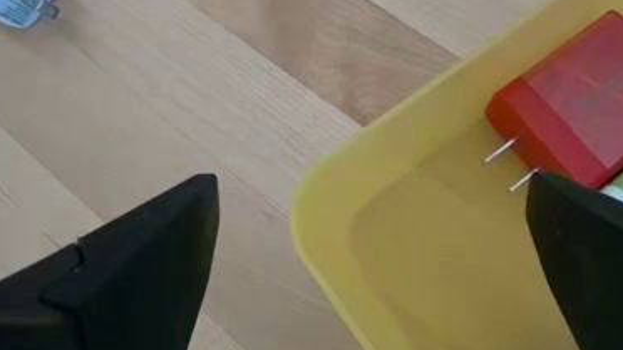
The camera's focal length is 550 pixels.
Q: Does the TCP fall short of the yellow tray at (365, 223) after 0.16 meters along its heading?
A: nope
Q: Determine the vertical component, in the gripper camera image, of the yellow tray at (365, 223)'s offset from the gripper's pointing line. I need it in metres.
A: 0.058 down
